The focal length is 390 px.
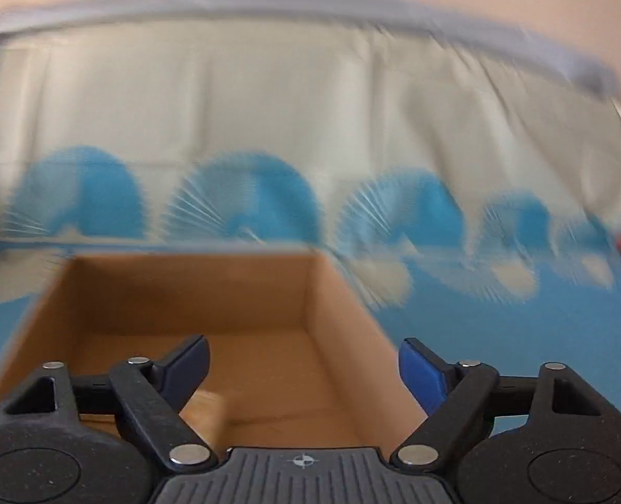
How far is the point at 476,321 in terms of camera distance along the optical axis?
54.8cm

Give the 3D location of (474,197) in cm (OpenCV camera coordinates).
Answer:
(33.7, -11.1, 74.4)

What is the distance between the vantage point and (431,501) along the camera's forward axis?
0.046 meters

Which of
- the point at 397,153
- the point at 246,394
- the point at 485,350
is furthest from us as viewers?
the point at 397,153

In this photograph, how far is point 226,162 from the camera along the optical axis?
0.624m

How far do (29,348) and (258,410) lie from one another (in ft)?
0.680

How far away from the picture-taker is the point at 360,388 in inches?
12.30

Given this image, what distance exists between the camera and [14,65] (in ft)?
1.614

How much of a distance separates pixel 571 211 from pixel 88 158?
1066mm

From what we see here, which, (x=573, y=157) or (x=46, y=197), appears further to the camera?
(x=573, y=157)

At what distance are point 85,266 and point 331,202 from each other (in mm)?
437

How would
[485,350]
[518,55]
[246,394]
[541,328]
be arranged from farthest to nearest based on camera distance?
[518,55]
[541,328]
[485,350]
[246,394]

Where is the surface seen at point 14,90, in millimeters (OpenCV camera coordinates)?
(-530, -290, 499)

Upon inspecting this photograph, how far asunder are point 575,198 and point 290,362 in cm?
85.1

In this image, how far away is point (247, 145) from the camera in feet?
2.070

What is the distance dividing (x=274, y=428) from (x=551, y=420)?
0.293 m

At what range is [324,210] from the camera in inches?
26.99

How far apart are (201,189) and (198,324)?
28.1cm

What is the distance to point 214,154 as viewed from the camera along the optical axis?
0.617 meters

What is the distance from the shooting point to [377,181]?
688mm

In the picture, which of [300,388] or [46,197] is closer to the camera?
[300,388]

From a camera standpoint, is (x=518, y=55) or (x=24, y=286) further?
(x=518, y=55)

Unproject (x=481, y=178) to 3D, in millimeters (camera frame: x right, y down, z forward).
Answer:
(356, -153, 743)
